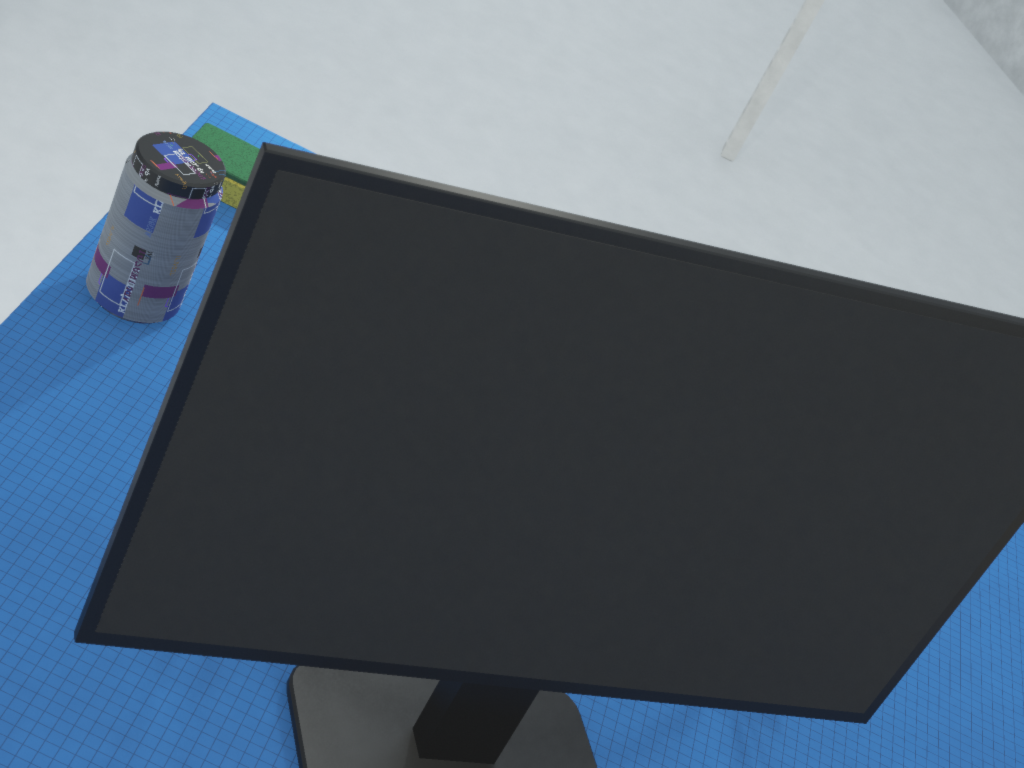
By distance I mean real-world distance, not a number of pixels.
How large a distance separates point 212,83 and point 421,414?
2540 mm

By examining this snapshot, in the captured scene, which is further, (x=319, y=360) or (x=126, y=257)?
(x=126, y=257)

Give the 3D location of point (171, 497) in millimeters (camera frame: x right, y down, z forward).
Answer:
(-183, 61, 952)

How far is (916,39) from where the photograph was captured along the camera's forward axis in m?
5.258

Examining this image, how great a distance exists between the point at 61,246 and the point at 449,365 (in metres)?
1.979

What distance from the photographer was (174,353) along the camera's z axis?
1.409 meters

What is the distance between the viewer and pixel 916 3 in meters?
5.527

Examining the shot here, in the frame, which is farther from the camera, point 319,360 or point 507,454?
point 507,454

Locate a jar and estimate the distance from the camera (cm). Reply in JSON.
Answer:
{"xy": [156, 227], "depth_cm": 135.8}

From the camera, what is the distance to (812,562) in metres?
1.111

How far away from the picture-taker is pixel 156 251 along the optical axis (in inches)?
53.97

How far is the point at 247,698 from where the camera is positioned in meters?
1.162

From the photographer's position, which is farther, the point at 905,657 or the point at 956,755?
the point at 956,755

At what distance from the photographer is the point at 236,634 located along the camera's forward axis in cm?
103.5

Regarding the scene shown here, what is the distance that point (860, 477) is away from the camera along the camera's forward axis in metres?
1.068

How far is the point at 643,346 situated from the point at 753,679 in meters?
0.322

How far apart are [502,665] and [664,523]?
0.474 feet

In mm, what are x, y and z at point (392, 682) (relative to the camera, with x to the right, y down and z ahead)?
(-82, 204, 1212)
